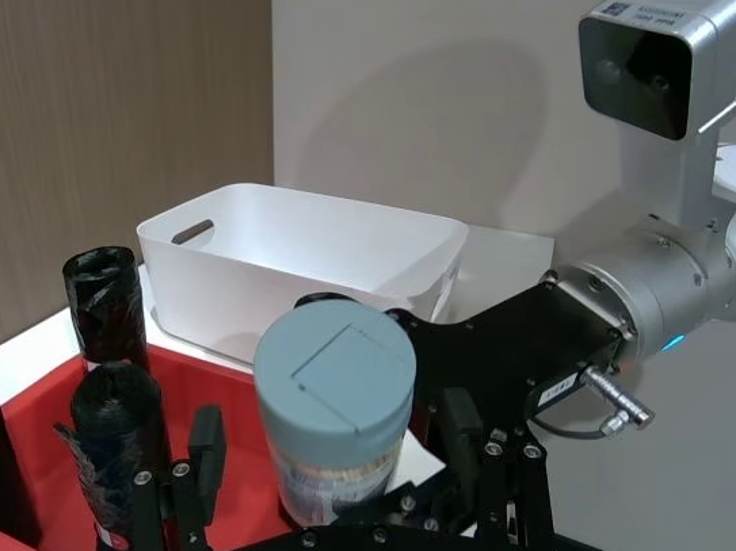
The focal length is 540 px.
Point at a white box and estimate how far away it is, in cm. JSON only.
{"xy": [323, 236], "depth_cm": 64.2}
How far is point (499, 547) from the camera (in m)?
0.125
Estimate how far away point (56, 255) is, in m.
0.585
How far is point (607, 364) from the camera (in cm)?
22.8
